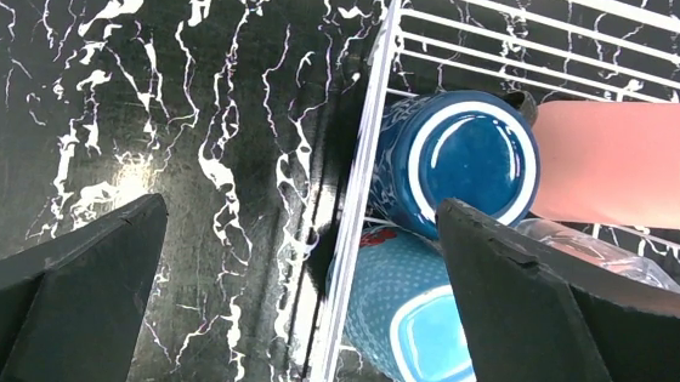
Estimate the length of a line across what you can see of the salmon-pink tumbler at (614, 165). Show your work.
Physical size ≈ 7.2 cm
Opposite edges: (613, 223), (616, 102)
Size in pixels = sqrt((616 - 613)^2 + (223 - 102)^2) = 121 px
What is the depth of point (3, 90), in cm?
31.0
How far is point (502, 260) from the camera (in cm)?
10.1
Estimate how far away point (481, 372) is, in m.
0.11
